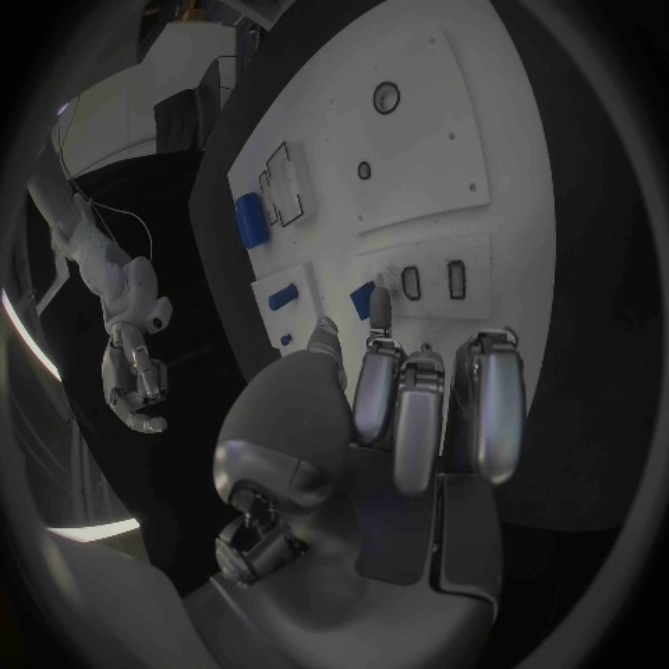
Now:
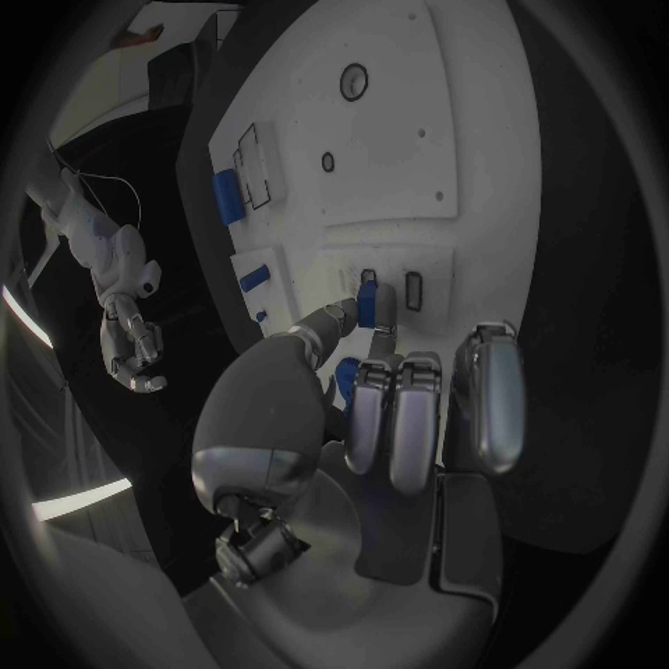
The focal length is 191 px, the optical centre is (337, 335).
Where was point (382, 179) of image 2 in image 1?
[419, 179]
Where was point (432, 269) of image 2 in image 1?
[473, 256]
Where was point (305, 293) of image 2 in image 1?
[337, 306]
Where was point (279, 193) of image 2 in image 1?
[309, 208]
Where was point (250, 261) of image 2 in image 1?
[274, 283]
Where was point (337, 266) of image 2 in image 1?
[376, 271]
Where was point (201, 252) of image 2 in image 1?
[215, 288]
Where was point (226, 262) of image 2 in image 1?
[245, 292]
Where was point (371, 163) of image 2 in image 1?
[408, 166]
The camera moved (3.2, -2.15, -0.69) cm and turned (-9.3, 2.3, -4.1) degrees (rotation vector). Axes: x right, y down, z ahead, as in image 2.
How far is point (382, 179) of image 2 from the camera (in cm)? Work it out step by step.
In image 1: (419, 179)
Lens distortion: too large to triangulate
Depth: about 10.3 cm
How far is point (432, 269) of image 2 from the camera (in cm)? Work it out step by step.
In image 1: (473, 256)
Lens distortion: too large to triangulate
Depth: about 11.0 cm
